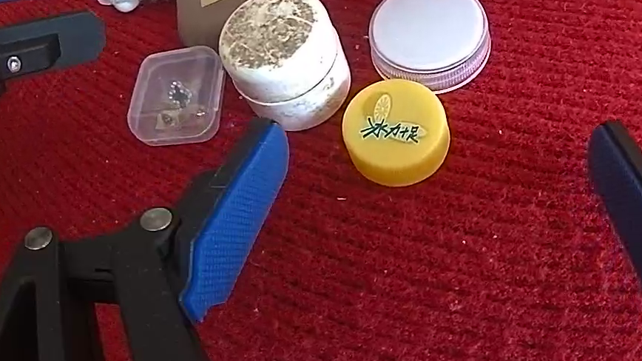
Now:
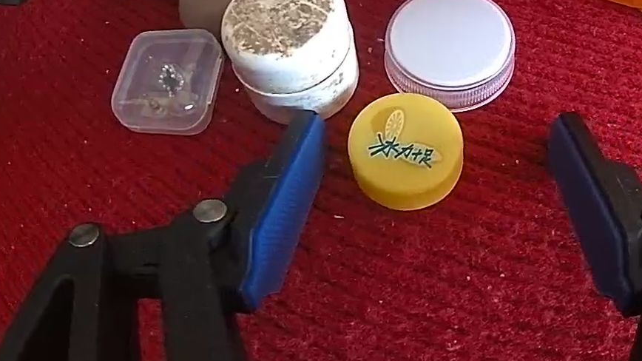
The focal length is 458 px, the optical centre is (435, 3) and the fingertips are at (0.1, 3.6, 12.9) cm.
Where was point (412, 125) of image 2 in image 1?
[398, 107]
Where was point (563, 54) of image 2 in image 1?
[537, 30]
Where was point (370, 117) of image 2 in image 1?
[360, 104]
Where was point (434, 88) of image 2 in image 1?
[417, 73]
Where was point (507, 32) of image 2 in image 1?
[479, 16]
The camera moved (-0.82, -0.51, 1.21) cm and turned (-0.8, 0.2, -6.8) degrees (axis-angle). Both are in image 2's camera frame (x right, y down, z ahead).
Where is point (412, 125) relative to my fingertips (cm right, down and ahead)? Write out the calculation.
Same point in image 1: (398, 107)
Lens distortion: small
Corrected for the turn = (398, 107) rotated by (0.8, -0.2, 6.8) degrees = (385, 95)
Disparity in y = 95 − 125 = -30 px
Pixels from centre = 95 − 3 = 92 px
Depth = (focal length × move down − pixels from centre × move ahead) ÷ disparity = (458 × (-0.51) − 92 × 1.21) ÷ (-30) = (-233.58 − 111.32) ÷ (-30) = -344.9 ÷ (-30) = 11.5 cm
Right of the camera = (x − centre x) × depth ÷ focal length = (412 − 435) × 11.5 ÷ 458 = -0.6 cm
Down from the camera = (y − centre y) × depth ÷ focal length = (125 − 3) × 11.5 ÷ 458 = 3.1 cm
Offset = (right, down, depth) − fingertips = (-0.6, 3.1, 11.5) − (0.1, 3.6, 12.9) = (-0.7, -0.5, -1.4) cm
Would the fingertips close on that exact spot? yes
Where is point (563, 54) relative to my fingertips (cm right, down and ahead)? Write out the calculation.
Same point in image 1: (537, 30)
Lens distortion: too large to triangulate
Depth ≈ 14.2 cm
Right of the camera = (x − centre x) × depth ÷ focal length = (563 − 435) × 14.2 ÷ 458 = 4.0 cm
Down from the camera = (y − centre y) × depth ÷ focal length = (54 − 3) × 14.2 ÷ 458 = 1.6 cm
Offset = (right, down, depth) − fingertips = (4.0, 1.6, 14.2) − (0.1, 3.6, 12.9) = (3.9, -2.0, 1.3) cm
Would the fingertips close on that exact spot? no
